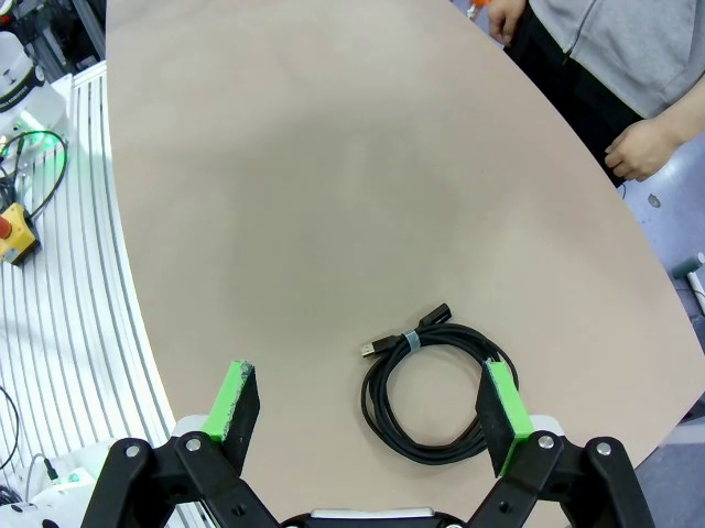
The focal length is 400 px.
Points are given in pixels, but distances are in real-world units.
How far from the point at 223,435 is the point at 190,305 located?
31.3 centimetres

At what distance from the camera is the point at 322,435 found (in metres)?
0.345

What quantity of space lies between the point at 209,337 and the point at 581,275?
409 millimetres

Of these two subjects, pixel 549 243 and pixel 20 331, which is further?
pixel 20 331

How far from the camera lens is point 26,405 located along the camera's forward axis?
462mm

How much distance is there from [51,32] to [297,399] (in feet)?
7.815

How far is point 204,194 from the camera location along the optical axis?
42.9 cm

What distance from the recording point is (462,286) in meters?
0.400

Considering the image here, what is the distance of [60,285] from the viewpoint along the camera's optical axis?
0.535 meters

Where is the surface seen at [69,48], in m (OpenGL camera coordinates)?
(-1.554, 1.225, -1.529)

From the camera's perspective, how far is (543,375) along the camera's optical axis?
0.369 meters

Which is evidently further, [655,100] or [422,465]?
[655,100]

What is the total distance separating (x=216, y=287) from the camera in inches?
15.38

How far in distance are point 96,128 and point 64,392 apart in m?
0.512

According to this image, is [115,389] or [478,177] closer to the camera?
[478,177]

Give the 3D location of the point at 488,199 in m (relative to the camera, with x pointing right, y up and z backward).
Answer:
(0.154, 0.084, -0.438)

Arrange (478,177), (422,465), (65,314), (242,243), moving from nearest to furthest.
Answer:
(422,465)
(242,243)
(478,177)
(65,314)

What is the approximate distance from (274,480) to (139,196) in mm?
352

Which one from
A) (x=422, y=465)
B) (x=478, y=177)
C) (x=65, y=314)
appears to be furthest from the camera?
(x=65, y=314)

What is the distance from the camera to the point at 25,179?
1.991 ft

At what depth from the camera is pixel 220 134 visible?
1.508ft

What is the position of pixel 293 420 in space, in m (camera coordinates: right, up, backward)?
(-0.056, -0.137, -0.349)

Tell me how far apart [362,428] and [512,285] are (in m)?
0.213
